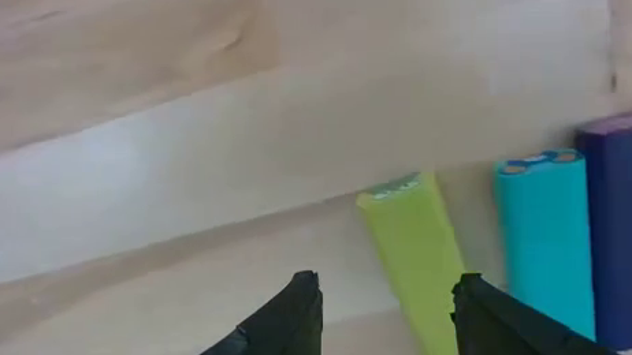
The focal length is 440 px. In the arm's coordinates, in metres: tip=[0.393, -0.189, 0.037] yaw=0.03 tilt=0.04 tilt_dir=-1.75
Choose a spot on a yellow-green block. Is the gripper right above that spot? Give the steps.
Yellow-green block: at (404, 205)
Where the gripper would land: (382, 236)
Gap right in the image ≈ 0.006 m
Gap up in the image ≈ 0.010 m
Image right, in the arm's axes = (cos(yaw), sin(yaw)) = (cos(0.03), sin(0.03)) = (1.000, 0.030)
Image up, in the arm's axes = (-sin(yaw), cos(yaw)) = (-0.030, 1.000)
Move = gap right * image right + gap up * image up = 0.006 * (1.000, 0.030) + 0.010 * (-0.030, 1.000) = (0.006, 0.010) m
New position = tip + move = (0.393, -0.189) + (0.006, 0.010) = (0.399, -0.179) m
Length of the move = sqrt(0.006^2 + 0.010^2) = 0.012 m
Lined up (within 0.02 m)? 0.012 < 0.02, so yes
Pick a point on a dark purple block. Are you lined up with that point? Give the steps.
Dark purple block: at (625, 142)
Where the gripper would land: (382, 236)
Gap right in the image ≈ 0.066 m
Gap up in the image ≈ 0.031 m
Image right, in the arm's axes = (cos(yaw), sin(yaw)) = (cos(0.03), sin(0.03)) = (1.000, 0.030)
Image up, in the arm's axes = (-sin(yaw), cos(yaw)) = (-0.030, 1.000)
Move = gap right * image right + gap up * image up = 0.066 * (1.000, 0.030) + 0.031 * (-0.030, 1.000) = (0.065, 0.033) m
New position = tip + move = (0.393, -0.189) + (0.065, 0.033) = (0.458, -0.156) m
Length of the move = sqrt(0.065^2 + 0.033^2) = 0.073 m
Lined up (within 0.02 m)? 0.073 >= 0.02, so no
